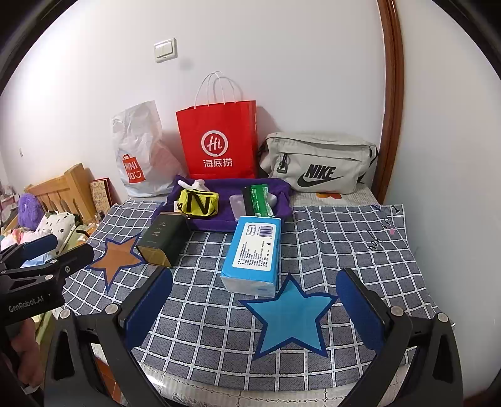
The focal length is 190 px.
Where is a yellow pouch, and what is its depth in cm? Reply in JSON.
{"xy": [192, 202], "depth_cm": 49.3}
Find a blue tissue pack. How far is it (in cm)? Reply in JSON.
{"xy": [249, 271], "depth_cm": 30.2}
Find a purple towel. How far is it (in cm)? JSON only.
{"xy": [221, 222], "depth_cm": 43.7}
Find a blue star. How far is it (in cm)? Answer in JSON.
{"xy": [289, 317], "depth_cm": 28.1}
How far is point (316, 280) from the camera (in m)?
0.330
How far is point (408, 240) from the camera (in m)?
0.487
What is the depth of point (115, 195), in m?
0.850
